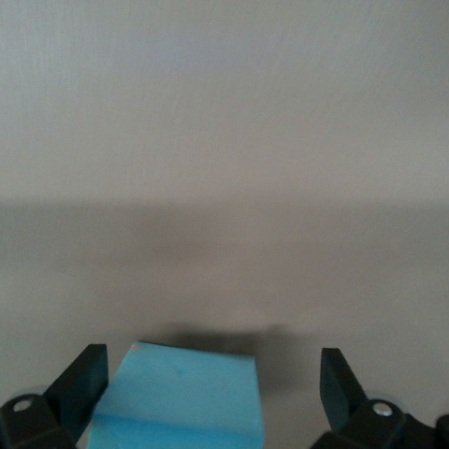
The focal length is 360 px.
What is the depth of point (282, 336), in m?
0.188
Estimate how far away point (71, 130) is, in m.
0.158
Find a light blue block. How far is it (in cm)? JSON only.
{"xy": [171, 398], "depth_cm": 13.6}
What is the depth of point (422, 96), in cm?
15.8
